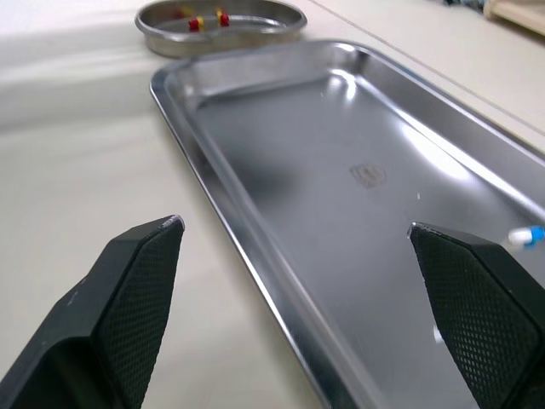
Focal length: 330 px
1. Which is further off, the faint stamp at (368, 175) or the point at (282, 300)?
Given the faint stamp at (368, 175) and the point at (282, 300), the farther one from the lens is the faint stamp at (368, 175).
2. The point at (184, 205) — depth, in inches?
The range from the camera to the point at (184, 205) is 7.7 inches.
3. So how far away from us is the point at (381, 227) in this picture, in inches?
Along the camera's viewing axis, the point at (381, 227) is 7.7 inches out.
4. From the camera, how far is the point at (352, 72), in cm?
From the lens, the point at (352, 72) is about 31.5 centimetres away.
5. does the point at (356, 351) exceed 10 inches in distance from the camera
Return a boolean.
False
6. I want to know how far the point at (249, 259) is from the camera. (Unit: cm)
Along the camera's viewing axis, the point at (249, 259) is 14.5 centimetres out.
